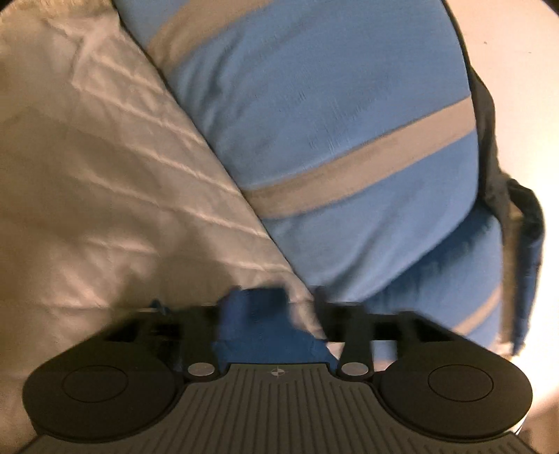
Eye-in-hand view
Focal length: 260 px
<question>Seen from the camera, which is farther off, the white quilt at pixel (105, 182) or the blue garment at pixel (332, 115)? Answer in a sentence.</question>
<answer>Looking at the white quilt at pixel (105, 182) and the blue garment at pixel (332, 115), the one further back is the blue garment.</answer>
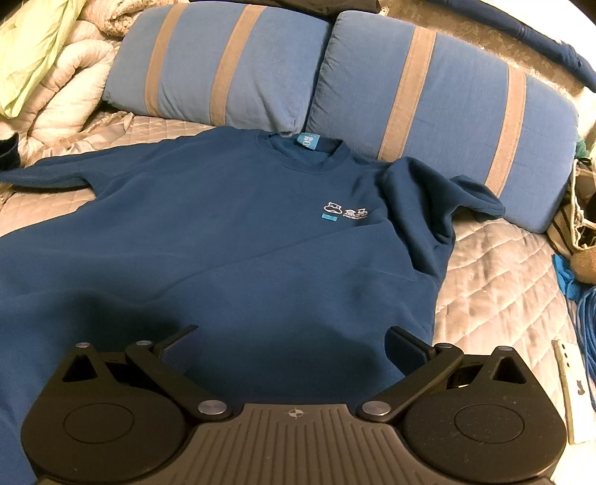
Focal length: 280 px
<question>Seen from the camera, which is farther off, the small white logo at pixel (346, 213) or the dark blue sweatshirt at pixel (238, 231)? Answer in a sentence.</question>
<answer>Looking at the small white logo at pixel (346, 213) and the dark blue sweatshirt at pixel (238, 231), the one further back is the small white logo.</answer>
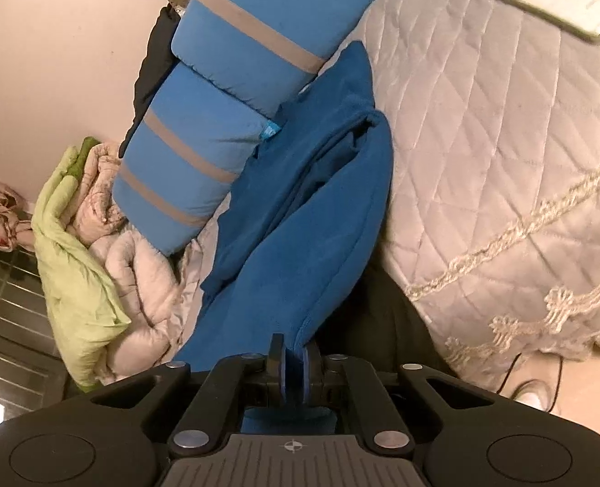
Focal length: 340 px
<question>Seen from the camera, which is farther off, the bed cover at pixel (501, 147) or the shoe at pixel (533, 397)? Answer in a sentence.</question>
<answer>Looking at the bed cover at pixel (501, 147) and the shoe at pixel (533, 397), the one further back is the shoe.</answer>
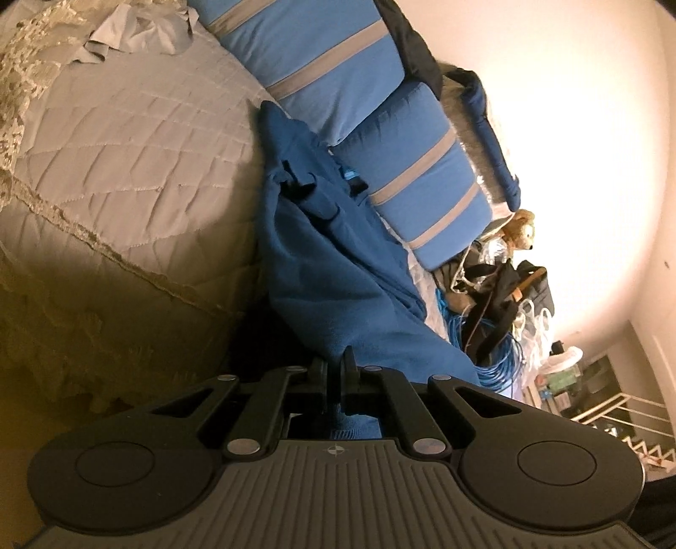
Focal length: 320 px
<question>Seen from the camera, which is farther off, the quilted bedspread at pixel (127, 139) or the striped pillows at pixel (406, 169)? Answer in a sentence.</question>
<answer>Looking at the quilted bedspread at pixel (127, 139) and the striped pillows at pixel (406, 169), the one further back is the striped pillows.</answer>
